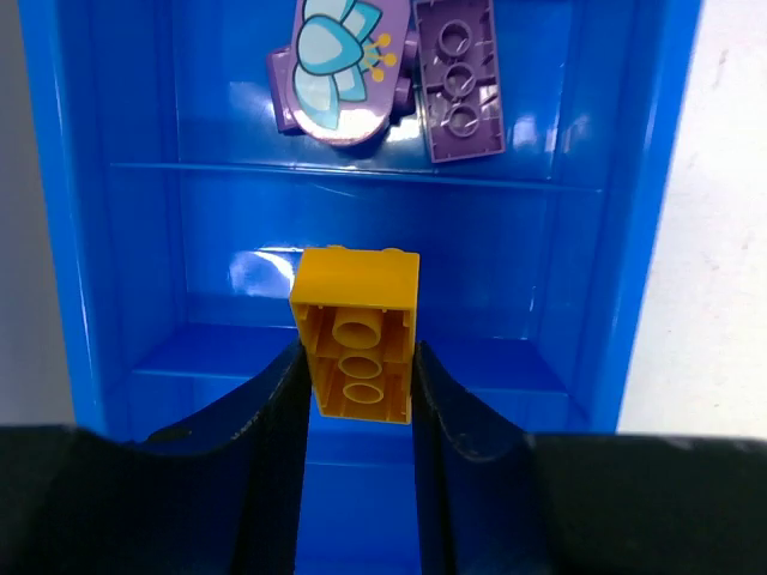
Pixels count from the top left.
**A time-of-flight sensor at the camera times light round trips. Which gives the longer round trip: the purple brick at (456, 78) or the yellow brick at (356, 333)?**
the purple brick

**If the blue tray at (644, 180) were knocked straight sideways toward the farther of the photo's left and right edges, which edge would it head for, right or left?**
left

**If a printed copy of the photo were rotated by 180 degrees once, where would the blue tray at (644, 180) be, right or left?**
left

**With fake shallow focus locked on the nearest part of the scene, which of the yellow brick at (356, 333) or the purple brick at (456, 78) would look softer?**
the purple brick

